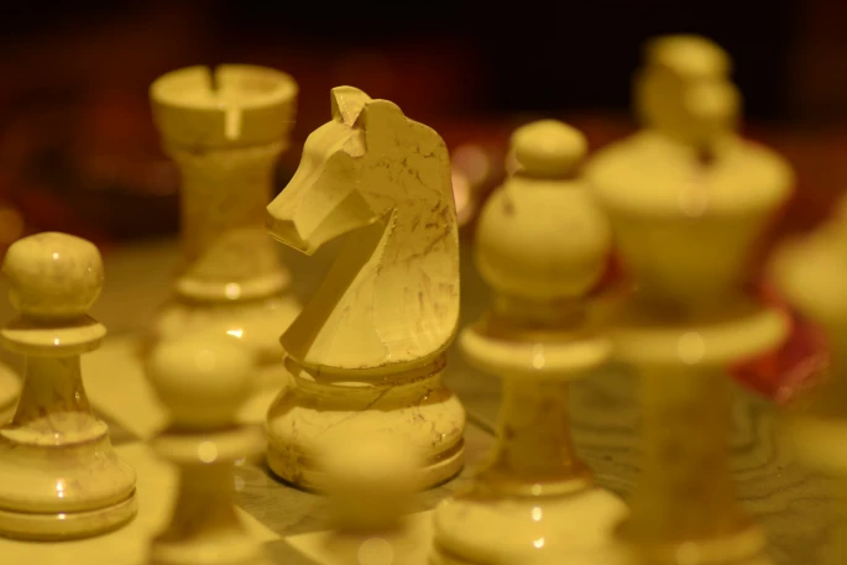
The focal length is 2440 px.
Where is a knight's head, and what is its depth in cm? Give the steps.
Pixel: (357, 172)
Edges: (270, 230), (427, 126)
Span in pixels = sqrt((427 - 270)**2 + (230 - 126)**2) = 188 px
True span ~ 2.9 cm
Distance = focal length * true span / span in pixels = 2440 * 2.9 / 188 = 37.6 cm
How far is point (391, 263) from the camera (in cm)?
39.0
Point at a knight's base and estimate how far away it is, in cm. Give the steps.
Pixel: (319, 479)
Edges: (267, 466), (463, 464)
Span in pixels = sqrt((463 - 267)**2 + (466 - 464)**2) = 196 px
True span ~ 3.2 cm
Distance = focal length * true span / span in pixels = 2440 * 3.2 / 196 = 39.8 cm
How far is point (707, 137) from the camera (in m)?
0.30
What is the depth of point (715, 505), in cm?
31.7
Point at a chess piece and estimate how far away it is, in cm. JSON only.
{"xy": [532, 370], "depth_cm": 34.4}
